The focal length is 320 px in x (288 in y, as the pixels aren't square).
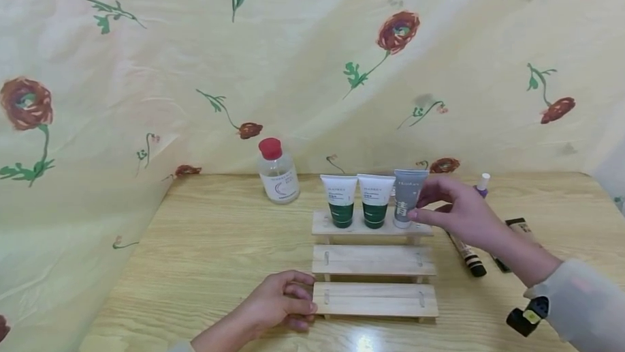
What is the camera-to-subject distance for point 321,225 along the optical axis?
0.557 meters

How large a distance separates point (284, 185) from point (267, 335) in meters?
0.302

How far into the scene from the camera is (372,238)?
63.0 cm

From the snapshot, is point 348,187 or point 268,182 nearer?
point 348,187

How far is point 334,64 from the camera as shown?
1.786ft

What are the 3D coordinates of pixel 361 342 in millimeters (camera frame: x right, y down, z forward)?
(78, 290, 529)

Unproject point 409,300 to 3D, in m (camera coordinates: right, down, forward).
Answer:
(0.156, 0.219, 0.528)

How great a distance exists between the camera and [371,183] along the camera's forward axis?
468 mm

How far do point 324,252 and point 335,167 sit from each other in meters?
0.275

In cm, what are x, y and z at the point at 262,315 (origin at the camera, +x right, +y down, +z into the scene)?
(-7.0, 21.7, 48.0)

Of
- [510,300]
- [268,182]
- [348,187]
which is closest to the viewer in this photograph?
[348,187]

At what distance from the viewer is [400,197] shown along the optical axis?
476 mm

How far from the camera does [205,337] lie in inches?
17.85

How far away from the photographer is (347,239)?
2.135 ft

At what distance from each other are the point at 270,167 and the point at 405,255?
33.0cm

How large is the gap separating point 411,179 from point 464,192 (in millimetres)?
77

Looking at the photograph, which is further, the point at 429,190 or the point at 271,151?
the point at 271,151

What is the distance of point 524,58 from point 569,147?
26.8 centimetres

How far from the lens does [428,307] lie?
1.704ft

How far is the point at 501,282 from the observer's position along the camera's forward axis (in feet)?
1.832

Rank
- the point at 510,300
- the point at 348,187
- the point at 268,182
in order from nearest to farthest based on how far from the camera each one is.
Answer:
the point at 348,187, the point at 510,300, the point at 268,182

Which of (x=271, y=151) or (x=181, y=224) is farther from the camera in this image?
(x=181, y=224)

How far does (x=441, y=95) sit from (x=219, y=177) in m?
0.579
